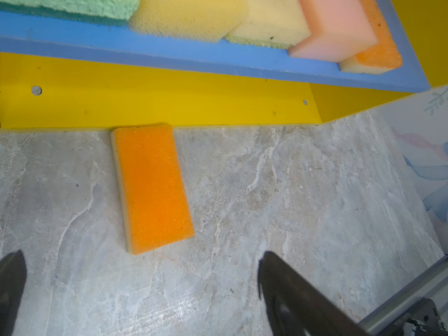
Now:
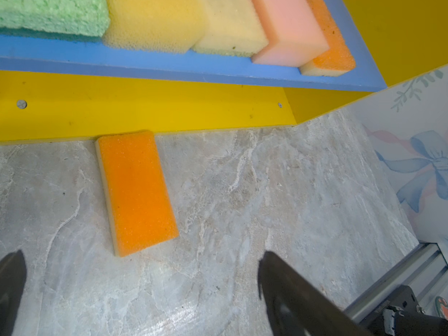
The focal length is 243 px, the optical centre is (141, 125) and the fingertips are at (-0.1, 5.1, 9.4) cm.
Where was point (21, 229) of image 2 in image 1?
[33, 220]
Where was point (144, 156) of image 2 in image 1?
[161, 150]
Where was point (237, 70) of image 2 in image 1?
[272, 63]
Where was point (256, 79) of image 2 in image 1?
[292, 74]
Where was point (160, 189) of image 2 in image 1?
[177, 186]
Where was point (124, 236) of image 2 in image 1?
[138, 233]
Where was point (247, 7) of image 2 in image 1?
out of view
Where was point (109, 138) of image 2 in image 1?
[126, 130]
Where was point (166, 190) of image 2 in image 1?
[183, 188]
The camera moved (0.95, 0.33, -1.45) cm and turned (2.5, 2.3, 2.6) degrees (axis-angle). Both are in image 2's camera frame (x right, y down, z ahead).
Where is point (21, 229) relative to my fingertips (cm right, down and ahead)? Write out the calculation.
In image 1: (33, 220)
Lens distortion: small
Corrected for the turn = (33, 220) rotated by (-2.5, -2.3, -2.6) degrees = (24, 240)
Parallax in y = 240 - 229 = 11 px
Pixels from centre = 240 - 125 = 115 px
Depth = (focal length · move down - pixels from centre · move ahead) / parallax = (243 · 0.33 - 115 · (-1.45)) / 11 = (80.19 - (-166.75)) / 11 = 246.94 / 11 = 22.4 cm
Right of the camera ≈ -11.1 cm
Down from the camera ≈ 9.0 cm
From the fingertips = (right, down, depth) - fingertips = (-11.1, 9.0, 22.4) - (-0.1, 5.1, 9.4) = (-11.0, 3.9, 13.0) cm
Between the fingers? no
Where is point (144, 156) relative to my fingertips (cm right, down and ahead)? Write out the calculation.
In image 1: (161, 150)
Lens distortion: small
Corrected for the turn = (161, 150) rotated by (-2.5, -2.3, -2.6) degrees = (153, 160)
Parallax in x = 153 - 144 = 9 px, too small to triangulate
Depth by eye ≈ 28.0 cm
Right of the camera ≈ 0.4 cm
Down from the camera ≈ 3.3 cm
From the fingertips = (right, down, depth) - fingertips = (0.4, 3.3, 28.0) - (-0.1, 5.1, 9.4) = (0.5, -1.8, 18.6) cm
Between the fingers? no
